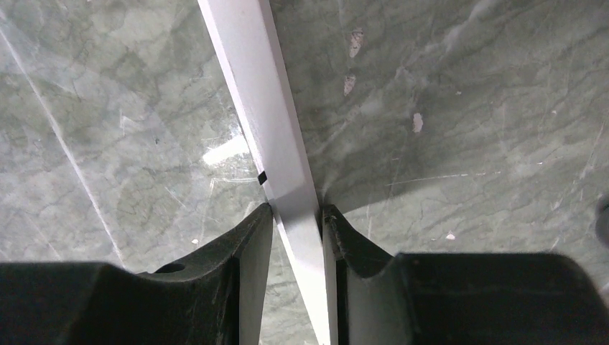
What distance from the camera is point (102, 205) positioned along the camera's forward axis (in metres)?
0.160

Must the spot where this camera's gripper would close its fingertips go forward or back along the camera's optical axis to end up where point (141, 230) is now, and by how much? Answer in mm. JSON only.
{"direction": "forward", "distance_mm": 19}

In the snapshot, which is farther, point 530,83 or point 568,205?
point 568,205

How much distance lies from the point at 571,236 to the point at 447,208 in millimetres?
65

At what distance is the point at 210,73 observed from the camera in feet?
0.385

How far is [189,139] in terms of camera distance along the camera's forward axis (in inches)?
5.28

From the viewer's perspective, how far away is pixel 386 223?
0.155 m

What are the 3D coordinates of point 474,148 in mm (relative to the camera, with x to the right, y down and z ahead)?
(68, -9, 128)

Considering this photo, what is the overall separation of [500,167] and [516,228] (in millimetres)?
41

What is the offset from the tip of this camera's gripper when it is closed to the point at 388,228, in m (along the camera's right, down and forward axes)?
(0.045, 0.010, 0.007)

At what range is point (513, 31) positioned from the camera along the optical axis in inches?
4.04

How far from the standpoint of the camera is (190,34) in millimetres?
110

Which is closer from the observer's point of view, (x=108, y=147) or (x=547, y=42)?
(x=547, y=42)

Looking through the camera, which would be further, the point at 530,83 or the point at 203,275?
the point at 530,83

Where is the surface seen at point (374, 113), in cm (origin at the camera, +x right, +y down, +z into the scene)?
(2.5, -2.3, 12.2)

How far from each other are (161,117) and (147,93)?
11mm

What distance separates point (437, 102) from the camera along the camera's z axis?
118mm

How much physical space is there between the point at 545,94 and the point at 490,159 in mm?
31

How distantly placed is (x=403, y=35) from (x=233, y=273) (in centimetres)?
9.2

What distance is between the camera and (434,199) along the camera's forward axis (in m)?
0.144

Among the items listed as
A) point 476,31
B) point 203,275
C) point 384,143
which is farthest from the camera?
point 384,143

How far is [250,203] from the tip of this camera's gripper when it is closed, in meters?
0.024

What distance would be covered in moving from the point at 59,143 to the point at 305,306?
0.159m

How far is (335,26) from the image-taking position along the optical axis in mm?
106

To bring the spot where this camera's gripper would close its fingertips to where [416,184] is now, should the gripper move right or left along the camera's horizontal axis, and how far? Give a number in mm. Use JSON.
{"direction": "right", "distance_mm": 53}

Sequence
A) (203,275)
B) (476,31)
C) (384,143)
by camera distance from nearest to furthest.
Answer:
1. (203,275)
2. (476,31)
3. (384,143)

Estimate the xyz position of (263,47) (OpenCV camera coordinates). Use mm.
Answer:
(-16, -43, 108)
